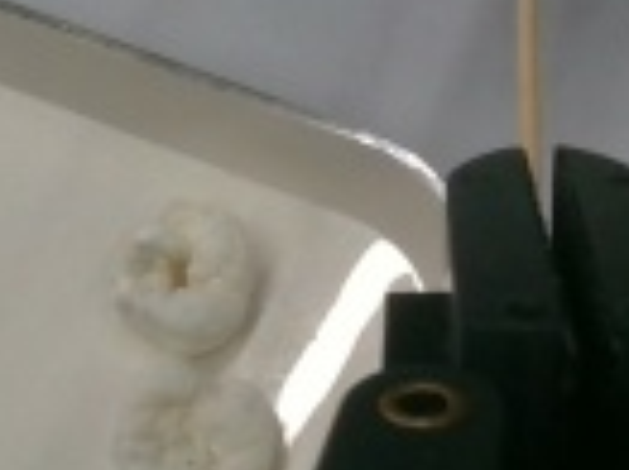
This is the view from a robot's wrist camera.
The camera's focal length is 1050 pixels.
Weighing the surface at 132,438 against the surface at 84,103 for camera distance, the nearer is the surface at 132,438.
In the depth comparison of the surface at 108,112 and the surface at 544,318, the closer one is the surface at 544,318.
From the lens, the surface at 319,21 is about 19.5 cm away.
The camera is separated from the surface at 16,223 by 18.4 cm.
